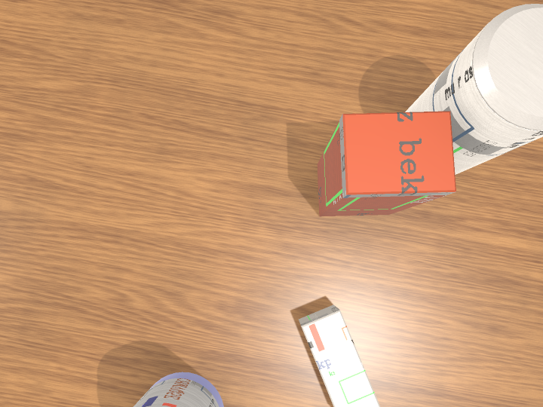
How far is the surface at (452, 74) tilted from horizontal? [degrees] 90 degrees
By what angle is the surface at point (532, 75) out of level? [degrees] 0 degrees
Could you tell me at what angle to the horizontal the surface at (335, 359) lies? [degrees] 0 degrees
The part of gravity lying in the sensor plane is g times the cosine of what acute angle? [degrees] 84 degrees
